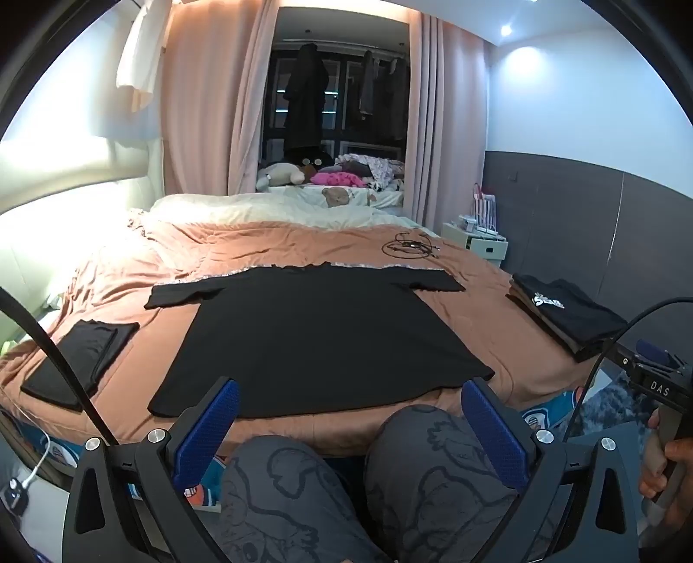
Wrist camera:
**What distance separates the spot at pixel (280, 92) from the camera (metres)? Tell me briefly.**
1.89 m or so.

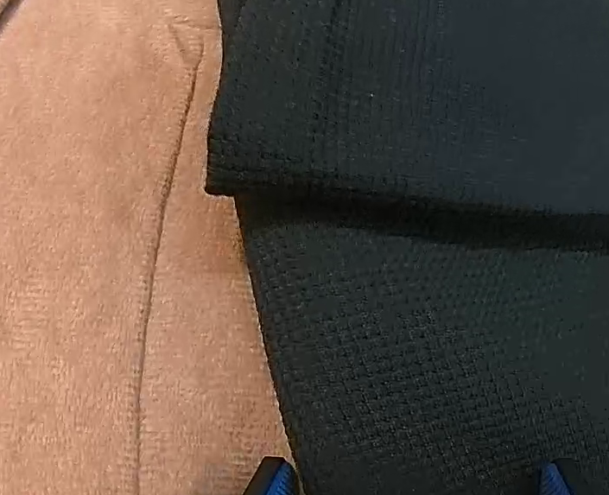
**What distance separates the spot at pixel (170, 144) from the camera (metres)? Tell me briefly.**
0.14 m or so.

